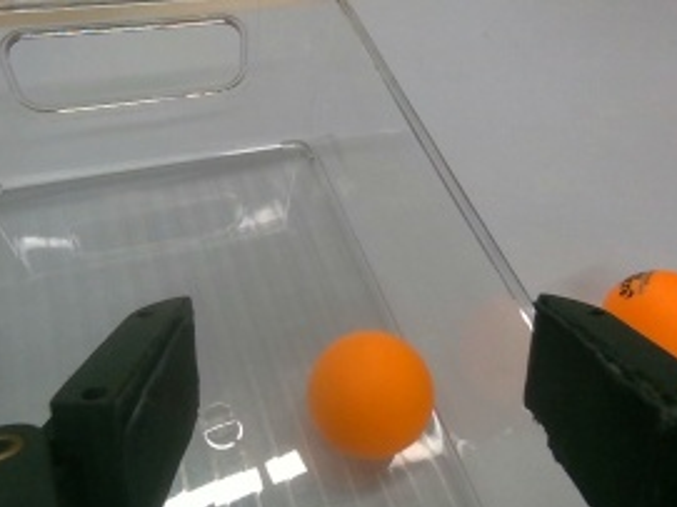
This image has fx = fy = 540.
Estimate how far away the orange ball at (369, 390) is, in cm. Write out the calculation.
Real span ≈ 3.9 cm
Edge pixels: (369, 330), (369, 458)
Span in the image = 458 - 330 = 128 px
Depth = focal length · real span / span in the image = 540 · 3.9 / 128 = 16.5 cm
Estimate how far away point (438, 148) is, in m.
0.271
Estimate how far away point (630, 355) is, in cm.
7.7
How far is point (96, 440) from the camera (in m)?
0.067
